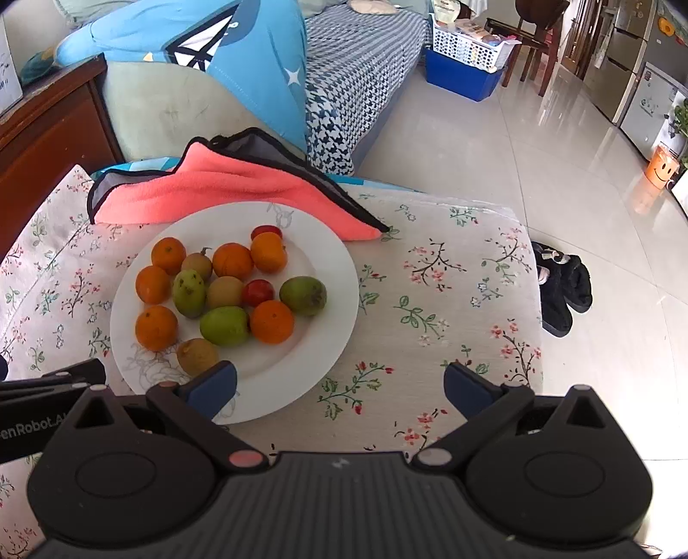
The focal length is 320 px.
Prompt: What's farther from the viewpoint: the spot at (537, 336) or the brownish fruit at (198, 355)?
Response: the spot at (537, 336)

Prompt: how far away is the spot at (323, 309) from the camera in this shot
Response: 23.3 cm

Prompt: What's the additional depth of the blue bin at (462, 76) compared with the spot at (100, 172)?
Response: 92.1 cm

Prompt: Which one's nearer, the tiled floor at (537, 142) or the spot at (462, 356)?
Response: the spot at (462, 356)

Prompt: Which of the spot at (546, 120) or the spot at (419, 262) is the shorter distance from the camera?
Response: the spot at (419, 262)

Prompt: Distance, the brownish fruit at (198, 355) to the tiled floor at (537, 142)?
Response: 156.9 cm

Prompt: How far away does the spot at (157, 413) sit from the point where this was shot?
Response: 7.1 cm

Prompt: How far from the blue bin at (462, 76) is the spot at (537, 336)?
Response: 158.8 cm

